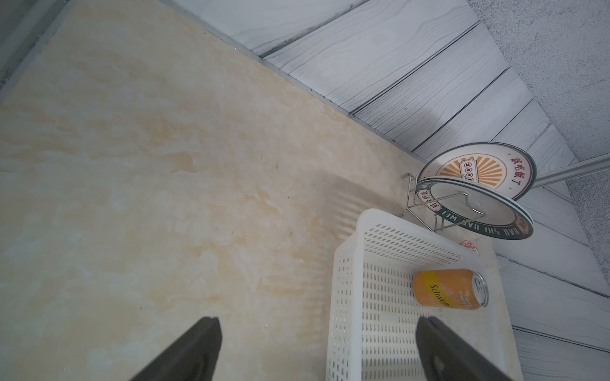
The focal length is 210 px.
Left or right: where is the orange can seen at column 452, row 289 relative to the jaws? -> right
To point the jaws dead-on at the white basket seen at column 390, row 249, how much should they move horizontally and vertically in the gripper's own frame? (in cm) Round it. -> You'd move 14 centimeters right and 16 centimeters down.
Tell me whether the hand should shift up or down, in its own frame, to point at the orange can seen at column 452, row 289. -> You'd move down.
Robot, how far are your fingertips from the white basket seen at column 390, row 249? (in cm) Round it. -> It measures 32 centimeters.
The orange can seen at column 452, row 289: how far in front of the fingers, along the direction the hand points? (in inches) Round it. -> Looks like 8 inches.
